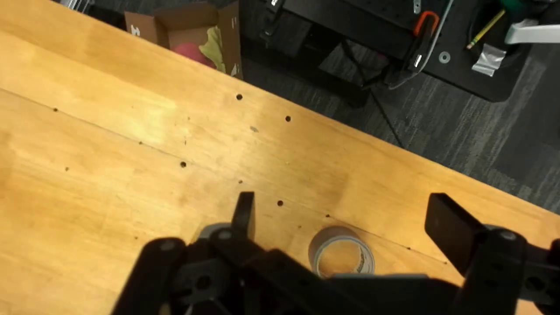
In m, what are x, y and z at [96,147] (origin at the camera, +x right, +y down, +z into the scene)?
(-0.272, -0.018, 0.475)

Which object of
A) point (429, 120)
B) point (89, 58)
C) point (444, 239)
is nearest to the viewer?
point (444, 239)

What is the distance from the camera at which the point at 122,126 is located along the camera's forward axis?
0.474m

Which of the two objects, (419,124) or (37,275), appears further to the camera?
(419,124)

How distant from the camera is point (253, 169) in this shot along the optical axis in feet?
1.612

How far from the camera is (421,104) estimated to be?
145.1 centimetres

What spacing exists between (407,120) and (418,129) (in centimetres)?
6.4

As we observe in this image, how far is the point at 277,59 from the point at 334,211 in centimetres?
102.2

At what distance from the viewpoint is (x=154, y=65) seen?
47.0cm

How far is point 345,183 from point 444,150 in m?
1.177

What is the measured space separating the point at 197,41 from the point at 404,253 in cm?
118.4

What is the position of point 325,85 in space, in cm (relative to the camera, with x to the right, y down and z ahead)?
(19.5, -32.5, 140.8)

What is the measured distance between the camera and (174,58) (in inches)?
18.56

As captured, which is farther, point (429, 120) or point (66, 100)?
point (429, 120)

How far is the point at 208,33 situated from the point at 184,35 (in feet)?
0.324

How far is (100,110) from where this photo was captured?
1.545 ft

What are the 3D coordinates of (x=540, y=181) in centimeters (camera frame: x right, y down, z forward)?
(121.8, 10.5, 151.1)

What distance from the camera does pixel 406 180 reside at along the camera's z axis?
0.507 meters

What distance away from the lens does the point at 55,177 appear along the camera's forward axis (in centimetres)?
47.6

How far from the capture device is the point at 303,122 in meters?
0.489

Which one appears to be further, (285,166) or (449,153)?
(449,153)

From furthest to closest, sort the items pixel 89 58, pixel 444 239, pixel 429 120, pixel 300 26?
pixel 429 120, pixel 300 26, pixel 89 58, pixel 444 239

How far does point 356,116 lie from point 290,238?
103.0 centimetres
